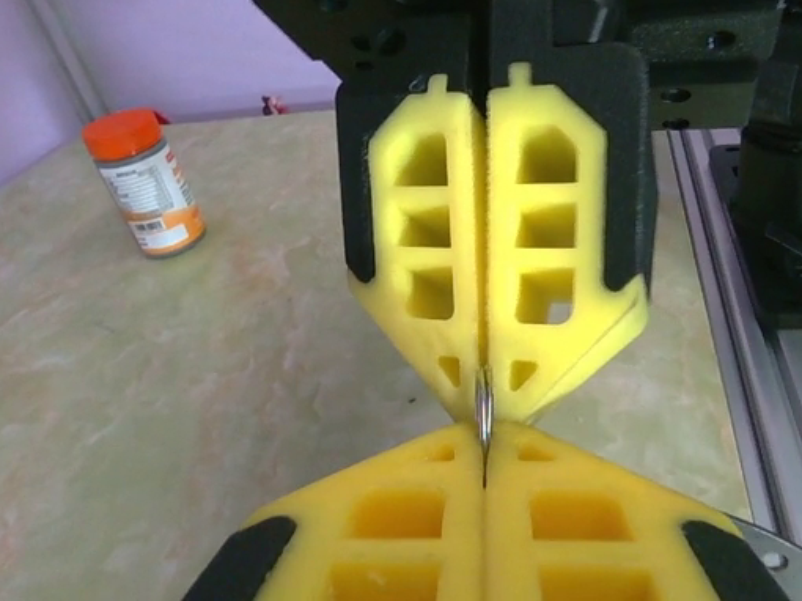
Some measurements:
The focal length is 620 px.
Suppose the small orange-capped bottle at 126,145 and the metal strip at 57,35 were aligned directly in front of the lens, one behind the other. Which would hide the other, the metal strip or the small orange-capped bottle at 126,145?
[a] the metal strip [b] the small orange-capped bottle
b
Leaving out the nearer of the small orange-capped bottle at 126,145 and the metal strip to the camera, is the metal strip the one left?
[a] yes [b] no
a
Facing the same way as the lens, would the metal strip be off to your left or right?
[a] left [b] right
a
